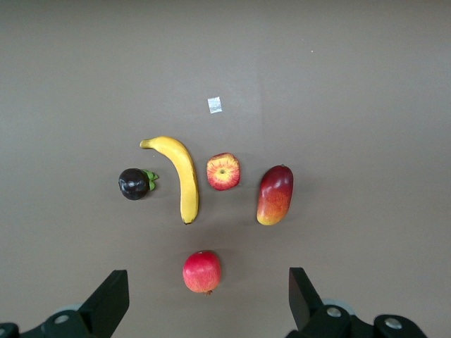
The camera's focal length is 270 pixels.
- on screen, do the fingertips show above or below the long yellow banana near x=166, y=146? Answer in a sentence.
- The fingertips appear below the long yellow banana near x=166, y=146 in the shot.
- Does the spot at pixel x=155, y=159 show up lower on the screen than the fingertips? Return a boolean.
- False.
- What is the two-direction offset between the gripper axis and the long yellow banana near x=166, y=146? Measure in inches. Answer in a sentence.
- To center the long yellow banana near x=166, y=146 on the tool axis, the gripper moves 4.2 inches left and 3.2 inches up.
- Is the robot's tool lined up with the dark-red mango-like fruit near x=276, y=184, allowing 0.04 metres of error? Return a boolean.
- False
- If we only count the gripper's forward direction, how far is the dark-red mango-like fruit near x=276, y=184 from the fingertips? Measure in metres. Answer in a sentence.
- For the fingertips to be even with the dark-red mango-like fruit near x=276, y=184, the arm must advance 0.347 metres.
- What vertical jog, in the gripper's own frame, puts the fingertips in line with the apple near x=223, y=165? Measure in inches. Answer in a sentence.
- In the gripper frame, the vertical correction needed to align with the apple near x=223, y=165 is 1.7 inches up.
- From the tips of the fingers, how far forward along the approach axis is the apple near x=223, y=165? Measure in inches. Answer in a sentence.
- In the gripper's forward direction, the gap from the tips to the apple near x=223, y=165 measures 13.4 inches.
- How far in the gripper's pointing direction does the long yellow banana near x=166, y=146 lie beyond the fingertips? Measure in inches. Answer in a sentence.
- Depth-wise, along the approach, the long yellow banana near x=166, y=146 lies in front of the fingers by 14.6 inches.
